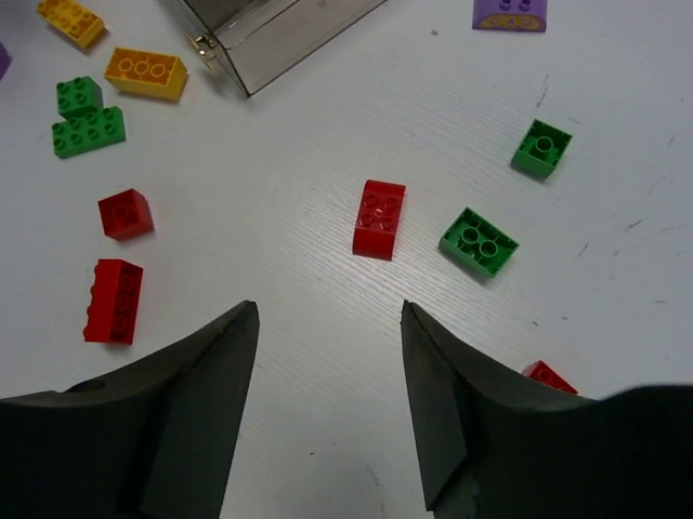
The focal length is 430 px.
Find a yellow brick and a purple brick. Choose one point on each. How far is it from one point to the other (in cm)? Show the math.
Yellow brick: at (141, 72), depth ≈ 37.3 cm
Purple brick: at (494, 15), depth ≈ 36.1 cm
Gap in the image plane ≈ 31.2 cm
Depth gap = 37.3 − 36.1 = 1.2 cm
Distance = √(gap in the image plane² + depth gap²) = √(31.2² + 1.2²) = 31.2 cm
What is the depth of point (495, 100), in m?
0.36
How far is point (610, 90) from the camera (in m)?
0.35
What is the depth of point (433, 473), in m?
0.10
